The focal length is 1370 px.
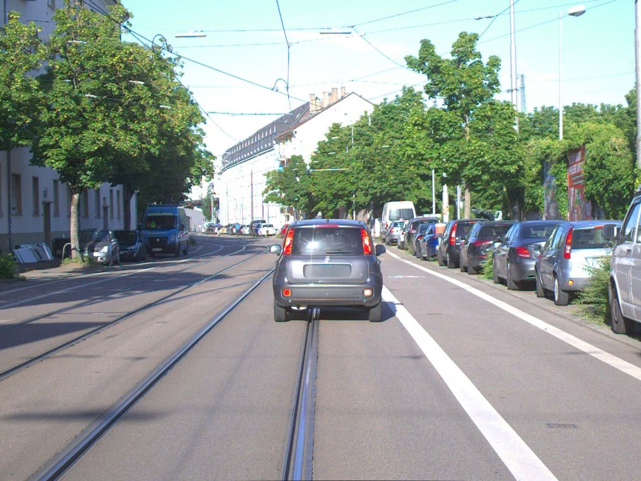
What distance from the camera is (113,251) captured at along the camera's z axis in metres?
55.2

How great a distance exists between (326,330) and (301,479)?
10.4 m

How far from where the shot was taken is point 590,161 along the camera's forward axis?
41.0m

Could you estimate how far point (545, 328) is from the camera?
775 inches

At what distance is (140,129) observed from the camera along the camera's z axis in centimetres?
5337

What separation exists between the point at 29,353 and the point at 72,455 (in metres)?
7.51

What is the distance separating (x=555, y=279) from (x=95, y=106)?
2862 cm

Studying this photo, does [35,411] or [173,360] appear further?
[173,360]

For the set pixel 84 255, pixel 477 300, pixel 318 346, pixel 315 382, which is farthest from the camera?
pixel 84 255

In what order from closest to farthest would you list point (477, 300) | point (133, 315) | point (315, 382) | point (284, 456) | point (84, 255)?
1. point (284, 456)
2. point (315, 382)
3. point (133, 315)
4. point (477, 300)
5. point (84, 255)

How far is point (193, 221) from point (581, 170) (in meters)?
30.9

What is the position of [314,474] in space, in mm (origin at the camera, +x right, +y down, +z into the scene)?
(-35, 1406, 8310)

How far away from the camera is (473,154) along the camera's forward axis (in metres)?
47.1

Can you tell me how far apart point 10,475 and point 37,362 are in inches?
278

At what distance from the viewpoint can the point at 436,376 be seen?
13.5 metres

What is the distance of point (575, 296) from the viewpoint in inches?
934

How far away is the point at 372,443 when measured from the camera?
9.55 m

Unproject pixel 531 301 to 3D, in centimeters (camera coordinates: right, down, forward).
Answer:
(401, 114, 2596)

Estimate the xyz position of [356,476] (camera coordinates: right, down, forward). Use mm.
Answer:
(216, 1397, 8181)

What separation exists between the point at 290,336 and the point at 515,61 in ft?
106

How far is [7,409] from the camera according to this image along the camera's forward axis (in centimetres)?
1135

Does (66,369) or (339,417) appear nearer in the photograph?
(339,417)
